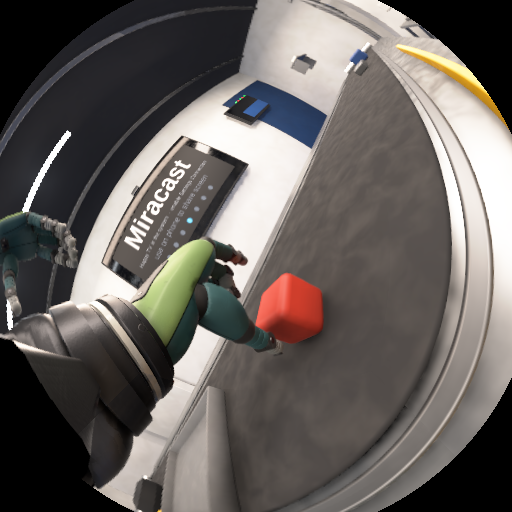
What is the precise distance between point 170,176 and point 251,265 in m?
1.778

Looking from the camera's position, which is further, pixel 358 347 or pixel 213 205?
pixel 213 205

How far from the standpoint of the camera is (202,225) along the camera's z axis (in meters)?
2.162

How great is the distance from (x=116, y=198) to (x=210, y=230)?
5.661ft

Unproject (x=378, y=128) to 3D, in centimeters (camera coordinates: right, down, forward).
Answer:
(23.3, -24.3, 20.0)

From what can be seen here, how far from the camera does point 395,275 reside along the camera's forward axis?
106 millimetres

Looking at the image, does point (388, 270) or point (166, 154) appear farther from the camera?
point (166, 154)

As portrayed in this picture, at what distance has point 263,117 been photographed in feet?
8.546

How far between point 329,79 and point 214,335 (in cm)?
557.6

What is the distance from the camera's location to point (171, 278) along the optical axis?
0.085 m

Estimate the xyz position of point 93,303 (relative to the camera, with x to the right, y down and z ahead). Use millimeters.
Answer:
(-70, 20, 48)

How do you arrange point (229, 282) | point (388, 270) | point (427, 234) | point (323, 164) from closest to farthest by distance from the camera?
point (427, 234) < point (388, 270) < point (229, 282) < point (323, 164)

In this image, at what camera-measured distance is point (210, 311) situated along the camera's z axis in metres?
0.092

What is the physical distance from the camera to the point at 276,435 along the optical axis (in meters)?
0.108

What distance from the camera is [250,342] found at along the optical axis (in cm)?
12.2

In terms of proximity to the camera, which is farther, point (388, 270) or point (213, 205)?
point (213, 205)

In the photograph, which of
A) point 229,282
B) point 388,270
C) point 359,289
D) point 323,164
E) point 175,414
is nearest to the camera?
point 388,270

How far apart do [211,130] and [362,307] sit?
3.329 metres

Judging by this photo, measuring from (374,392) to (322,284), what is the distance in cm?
14.7

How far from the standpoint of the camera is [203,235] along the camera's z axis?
7.121 feet

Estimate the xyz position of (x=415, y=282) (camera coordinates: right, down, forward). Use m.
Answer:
(0.116, 0.019, 0.085)

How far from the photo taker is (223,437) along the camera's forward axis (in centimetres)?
15.5

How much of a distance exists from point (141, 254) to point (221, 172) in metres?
1.618
